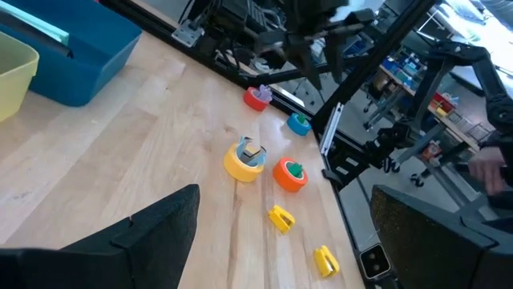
Relative to the point where the closed fingertips meet, find the position of the yellow tape roll along the camera axes x forward, y left, z up. Give the answer in mm.
=> [284, 31, -20]
